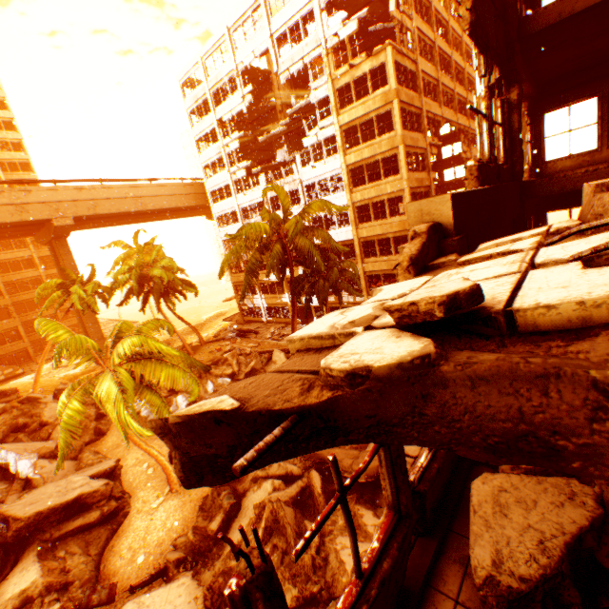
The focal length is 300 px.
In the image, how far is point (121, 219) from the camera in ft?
125

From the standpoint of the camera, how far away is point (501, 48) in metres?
5.71

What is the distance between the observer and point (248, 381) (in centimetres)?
137

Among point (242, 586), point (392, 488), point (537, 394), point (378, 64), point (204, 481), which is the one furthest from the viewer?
point (378, 64)

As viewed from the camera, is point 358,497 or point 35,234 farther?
point 35,234

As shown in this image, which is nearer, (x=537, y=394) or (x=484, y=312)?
(x=537, y=394)

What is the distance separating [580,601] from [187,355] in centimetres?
1267

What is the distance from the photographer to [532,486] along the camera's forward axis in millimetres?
2598

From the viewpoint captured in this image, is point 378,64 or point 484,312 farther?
point 378,64

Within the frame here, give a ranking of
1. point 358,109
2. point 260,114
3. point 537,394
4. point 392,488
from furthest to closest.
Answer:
point 260,114 > point 358,109 > point 392,488 > point 537,394

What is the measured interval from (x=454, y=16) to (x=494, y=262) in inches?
1770

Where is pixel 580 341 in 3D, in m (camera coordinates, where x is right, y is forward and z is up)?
(0.74, 0.82, -0.10)

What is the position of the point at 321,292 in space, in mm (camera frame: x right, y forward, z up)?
(933, 17062, 667)

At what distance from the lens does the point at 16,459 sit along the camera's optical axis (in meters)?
15.8

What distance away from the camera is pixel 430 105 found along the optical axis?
26.2 m

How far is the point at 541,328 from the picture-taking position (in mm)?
928

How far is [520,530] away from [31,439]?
981 inches

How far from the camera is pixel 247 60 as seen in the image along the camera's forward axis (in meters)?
28.3

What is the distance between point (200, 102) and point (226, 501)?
38837 mm

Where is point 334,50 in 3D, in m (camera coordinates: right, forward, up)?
(2.49, 25.27, 21.04)

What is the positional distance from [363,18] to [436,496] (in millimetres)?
29072

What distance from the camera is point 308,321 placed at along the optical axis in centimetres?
3491

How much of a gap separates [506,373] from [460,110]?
4263 cm
